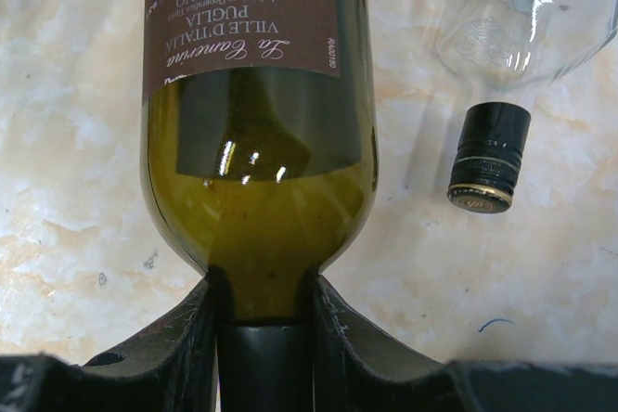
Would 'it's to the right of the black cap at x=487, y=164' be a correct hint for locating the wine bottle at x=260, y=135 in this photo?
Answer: no
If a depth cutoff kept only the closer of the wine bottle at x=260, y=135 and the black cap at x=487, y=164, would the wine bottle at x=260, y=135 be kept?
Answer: yes
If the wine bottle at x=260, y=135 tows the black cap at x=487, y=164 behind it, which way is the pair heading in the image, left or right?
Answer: left
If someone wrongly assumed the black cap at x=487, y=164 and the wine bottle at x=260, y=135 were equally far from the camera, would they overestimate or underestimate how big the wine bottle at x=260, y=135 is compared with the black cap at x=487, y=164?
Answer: overestimate
